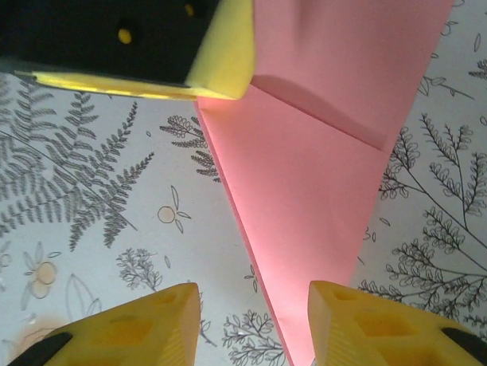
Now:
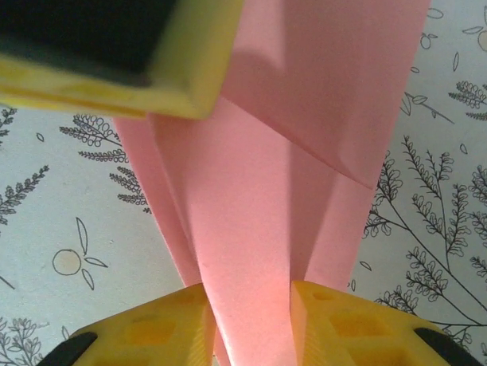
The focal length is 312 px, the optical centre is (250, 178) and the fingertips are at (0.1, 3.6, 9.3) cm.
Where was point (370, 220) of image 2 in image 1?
[389, 185]
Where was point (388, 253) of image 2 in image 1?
[406, 212]
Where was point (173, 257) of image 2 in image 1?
[233, 211]
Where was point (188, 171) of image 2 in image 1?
[233, 146]
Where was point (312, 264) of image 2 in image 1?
[335, 218]
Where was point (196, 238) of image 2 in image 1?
[241, 198]
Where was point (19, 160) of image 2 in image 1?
[137, 149]
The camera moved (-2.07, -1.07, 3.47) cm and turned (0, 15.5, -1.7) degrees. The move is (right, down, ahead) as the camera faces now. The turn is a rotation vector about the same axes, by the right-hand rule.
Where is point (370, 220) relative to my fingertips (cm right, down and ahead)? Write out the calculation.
In image 1: (389, 185)
Lens distortion: small
Corrected for the turn = (389, 185) rotated by (0, -15.5, 1.7) degrees = (296, 187)
Disparity in x = 296 - 370 = -74 px
Pixels from centre = 296 - 250 = 46 px
Depth = (focal length * move right - pixels from centre * move ahead) / disparity = (312 * (-2.07) - 46 * 3.47) / (-74) = (-645.84 - 159.62) / (-74) = -805.46 / (-74) = 10.9 cm
Right of the camera = (x - centre x) * depth / focal length = (370 - 250) * 10.9 / 312 = 4.2 cm
Down from the camera = (y - centre y) * depth / focal length = (220 - 178) * 10.9 / 312 = 1.5 cm
From the fingertips = (right, down, depth) - fingertips = (4.2, 1.5, 10.9) - (0.1, 3.6, 9.3) = (4.1, -2.1, 1.6) cm
Would the fingertips close on that exact spot? no
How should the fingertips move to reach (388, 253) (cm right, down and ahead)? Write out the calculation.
In image 1: (406, 212)
Lens distortion: small
Corrected for the turn = (406, 212) rotated by (0, -15.5, 1.7) degrees = (310, 212)
Disparity in x = 310 - 388 = -78 px
Pixels from centre = 310 - 250 = 60 px
Depth = (focal length * move right - pixels from centre * move ahead) / disparity = (312 * (-2.07) - 60 * 3.47) / (-78) = (-645.84 - 208.2) / (-78) = -854.04 / (-78) = 10.9 cm
Right of the camera = (x - centre x) * depth / focal length = (388 - 250) * 10.9 / 312 = 4.8 cm
Down from the camera = (y - centre y) * depth / focal length = (253 - 178) * 10.9 / 312 = 2.6 cm
From the fingertips = (right, down, depth) - fingertips = (4.8, 2.6, 10.9) - (0.1, 3.6, 9.3) = (4.7, -1.0, 1.6) cm
Would the fingertips close on that exact spot? no
